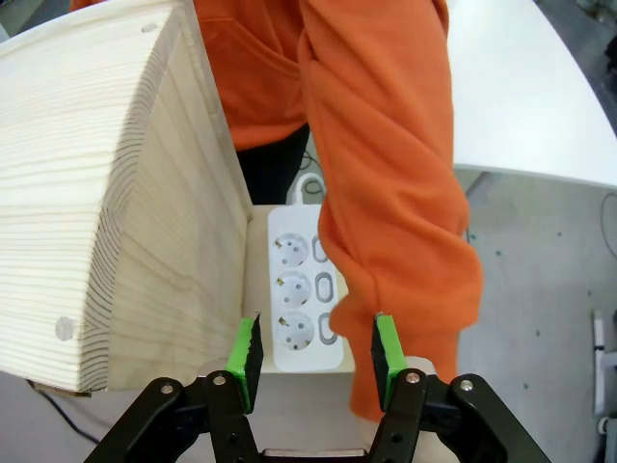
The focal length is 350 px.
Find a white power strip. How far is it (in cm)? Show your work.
Position in the image: (303, 275)
Edges: (294, 206), (309, 371)
Size in pixels = √((309 - 294)² + (371 - 206)²) = 166 px
True size ≈ 17.7 cm
Depth = focal length · true size / size in pixels = 350 · 17.7 / 166 = 37.3 cm
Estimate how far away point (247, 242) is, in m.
0.413
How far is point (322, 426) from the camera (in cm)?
38.0
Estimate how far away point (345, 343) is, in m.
0.341
